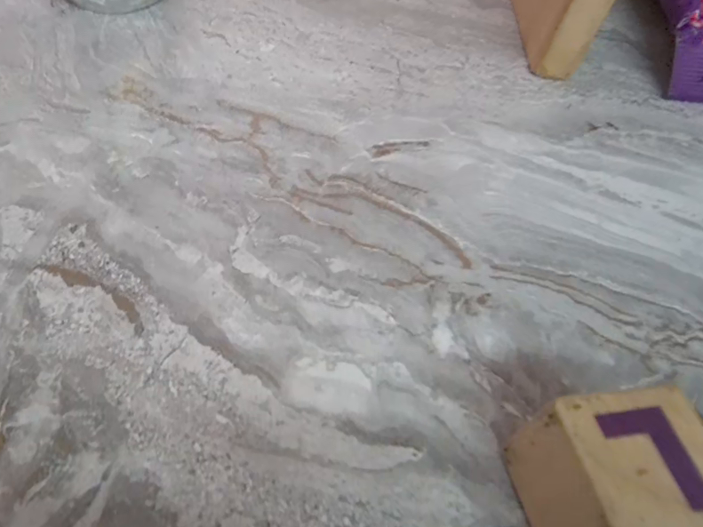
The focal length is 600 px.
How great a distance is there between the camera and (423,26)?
272mm

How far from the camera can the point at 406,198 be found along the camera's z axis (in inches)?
8.35

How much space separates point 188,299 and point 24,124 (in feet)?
0.306

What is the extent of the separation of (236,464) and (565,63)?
0.195 metres

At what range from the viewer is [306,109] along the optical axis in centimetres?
22.8

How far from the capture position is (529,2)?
27.6 centimetres

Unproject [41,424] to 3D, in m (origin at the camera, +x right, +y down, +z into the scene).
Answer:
(-0.079, 0.039, 0.142)

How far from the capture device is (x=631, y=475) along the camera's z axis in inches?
5.52

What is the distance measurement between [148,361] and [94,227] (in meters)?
0.048

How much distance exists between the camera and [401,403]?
0.557ft

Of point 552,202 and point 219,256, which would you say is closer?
point 219,256

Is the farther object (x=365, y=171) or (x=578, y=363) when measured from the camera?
(x=365, y=171)

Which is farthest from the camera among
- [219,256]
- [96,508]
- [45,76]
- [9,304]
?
[45,76]

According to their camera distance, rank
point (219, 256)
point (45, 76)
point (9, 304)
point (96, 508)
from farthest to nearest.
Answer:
point (45, 76) > point (219, 256) > point (9, 304) > point (96, 508)

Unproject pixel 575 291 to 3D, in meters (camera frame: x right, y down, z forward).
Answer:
(0.063, 0.007, 0.205)

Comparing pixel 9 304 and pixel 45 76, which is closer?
pixel 9 304

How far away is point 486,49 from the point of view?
0.269m

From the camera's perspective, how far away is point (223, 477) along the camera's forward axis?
0.483ft

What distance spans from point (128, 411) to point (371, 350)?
0.069 m

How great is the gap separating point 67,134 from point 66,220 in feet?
0.125

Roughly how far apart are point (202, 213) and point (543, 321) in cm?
10.6

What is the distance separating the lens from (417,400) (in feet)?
0.563

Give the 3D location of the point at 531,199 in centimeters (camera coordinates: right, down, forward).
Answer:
(5.7, -2.1, 22.4)
